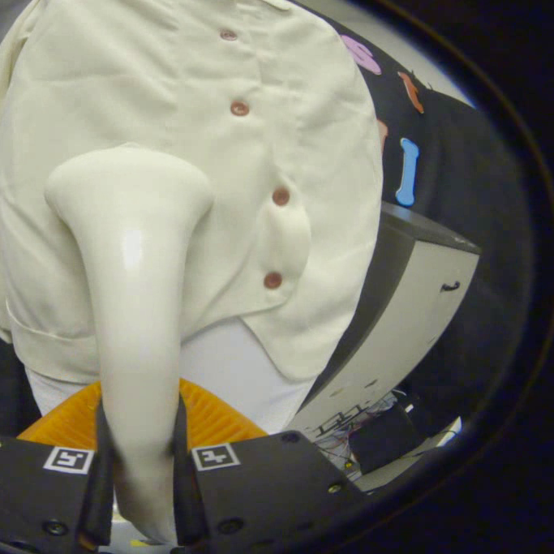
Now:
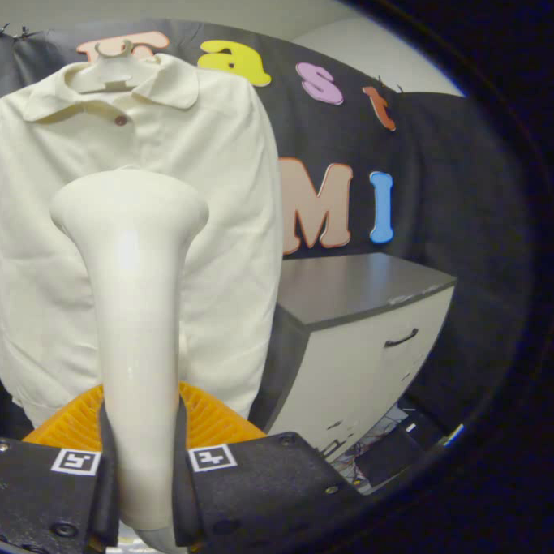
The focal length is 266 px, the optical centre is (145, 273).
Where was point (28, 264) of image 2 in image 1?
[74, 85]
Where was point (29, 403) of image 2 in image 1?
[25, 331]
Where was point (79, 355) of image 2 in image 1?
hidden
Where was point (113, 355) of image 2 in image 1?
moved
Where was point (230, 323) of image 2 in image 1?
[343, 209]
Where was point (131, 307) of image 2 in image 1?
moved
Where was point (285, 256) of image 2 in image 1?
hidden
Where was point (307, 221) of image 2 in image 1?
hidden
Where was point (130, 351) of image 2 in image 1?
moved
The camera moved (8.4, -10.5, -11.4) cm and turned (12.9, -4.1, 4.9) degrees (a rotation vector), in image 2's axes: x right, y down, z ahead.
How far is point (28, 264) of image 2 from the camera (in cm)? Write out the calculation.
Match in image 1: (74, 85)
Lens distortion: too large to triangulate
Depth by eye ≈ 29.0 cm
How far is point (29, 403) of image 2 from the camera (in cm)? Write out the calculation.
Match in image 1: (25, 331)
Lens distortion: too large to triangulate
Depth by eye ≈ 31.7 cm
